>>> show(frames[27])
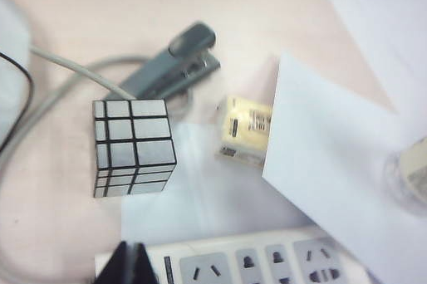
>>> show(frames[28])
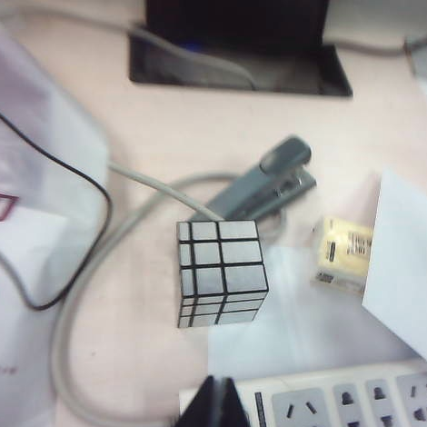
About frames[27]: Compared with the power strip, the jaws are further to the left in the image.
